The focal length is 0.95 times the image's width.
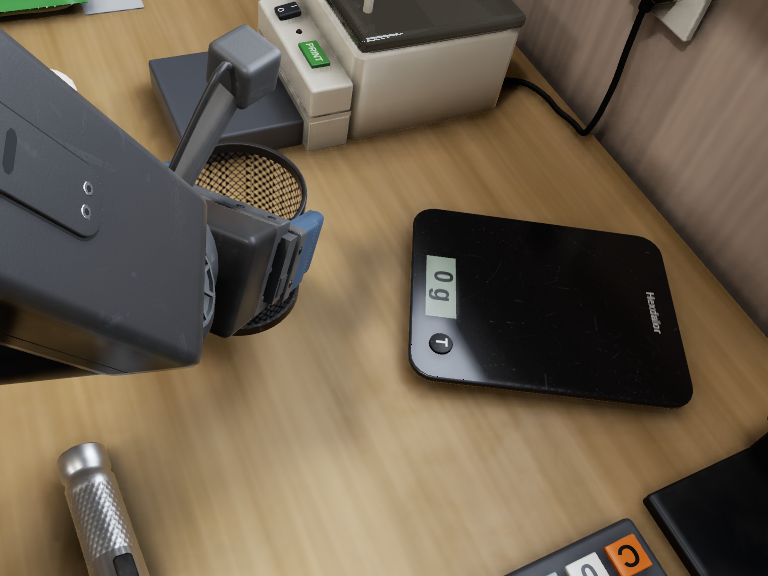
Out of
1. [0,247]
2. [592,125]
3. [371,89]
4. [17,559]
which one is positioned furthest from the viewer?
[592,125]

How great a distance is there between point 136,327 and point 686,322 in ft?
1.71

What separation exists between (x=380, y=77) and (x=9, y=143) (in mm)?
507

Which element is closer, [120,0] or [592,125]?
[592,125]

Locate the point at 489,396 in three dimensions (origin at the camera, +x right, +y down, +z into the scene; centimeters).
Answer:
(7.9, 8.1, 54.6)

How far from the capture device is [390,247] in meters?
0.62

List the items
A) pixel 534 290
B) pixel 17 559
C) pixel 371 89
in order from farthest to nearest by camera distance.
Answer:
pixel 371 89
pixel 534 290
pixel 17 559

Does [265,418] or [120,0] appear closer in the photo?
[265,418]

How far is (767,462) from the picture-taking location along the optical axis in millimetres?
521

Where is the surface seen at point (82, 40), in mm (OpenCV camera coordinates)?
(-301, -247, 728)

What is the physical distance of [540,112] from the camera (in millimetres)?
759

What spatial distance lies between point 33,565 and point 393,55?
0.47m

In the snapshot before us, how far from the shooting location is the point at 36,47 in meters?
0.71

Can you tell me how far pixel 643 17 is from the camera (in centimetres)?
63.6

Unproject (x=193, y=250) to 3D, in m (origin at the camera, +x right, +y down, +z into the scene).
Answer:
(-0.064, -0.013, 0.246)

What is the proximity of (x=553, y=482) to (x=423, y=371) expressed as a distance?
0.391ft

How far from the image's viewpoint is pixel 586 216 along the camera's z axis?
0.68 meters

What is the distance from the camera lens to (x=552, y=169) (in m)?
0.71

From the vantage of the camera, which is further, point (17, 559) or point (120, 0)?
point (120, 0)

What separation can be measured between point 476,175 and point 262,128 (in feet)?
0.67

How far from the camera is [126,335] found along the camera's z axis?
20.4cm

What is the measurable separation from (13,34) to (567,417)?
2.083 ft

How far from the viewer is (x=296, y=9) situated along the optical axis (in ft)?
2.22
